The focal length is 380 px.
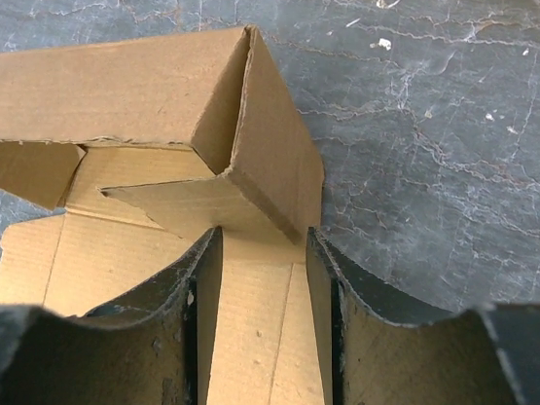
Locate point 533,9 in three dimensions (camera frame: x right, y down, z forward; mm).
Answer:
(120, -88, 169)

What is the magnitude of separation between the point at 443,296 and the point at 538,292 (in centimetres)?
3.5

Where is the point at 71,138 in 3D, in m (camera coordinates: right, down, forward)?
(-0.061, -0.020, 0.115)

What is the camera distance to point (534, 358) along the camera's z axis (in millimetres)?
32

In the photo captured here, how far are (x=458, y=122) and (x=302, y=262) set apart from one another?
98mm

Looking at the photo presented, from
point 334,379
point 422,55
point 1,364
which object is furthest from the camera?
point 422,55

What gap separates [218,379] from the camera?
0.639 ft

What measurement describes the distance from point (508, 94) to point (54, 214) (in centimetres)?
28.4

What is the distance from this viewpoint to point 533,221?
15.5 cm

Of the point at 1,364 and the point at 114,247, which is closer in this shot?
the point at 1,364

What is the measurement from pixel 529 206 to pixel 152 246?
193 mm

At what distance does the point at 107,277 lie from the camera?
236 mm

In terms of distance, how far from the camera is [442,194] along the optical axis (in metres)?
0.171

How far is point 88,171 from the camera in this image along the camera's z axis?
9.67 inches

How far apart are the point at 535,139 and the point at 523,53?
0.135 feet

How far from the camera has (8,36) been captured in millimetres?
342

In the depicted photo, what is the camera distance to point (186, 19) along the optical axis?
0.254 m

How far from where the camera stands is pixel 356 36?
0.202 metres

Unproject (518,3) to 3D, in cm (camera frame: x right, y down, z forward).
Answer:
(11.5, -9.2, 17.2)

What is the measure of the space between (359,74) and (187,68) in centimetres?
11.1

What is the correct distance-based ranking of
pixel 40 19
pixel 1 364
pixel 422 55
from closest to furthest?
pixel 1 364 → pixel 422 55 → pixel 40 19

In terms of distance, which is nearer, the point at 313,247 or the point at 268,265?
the point at 313,247
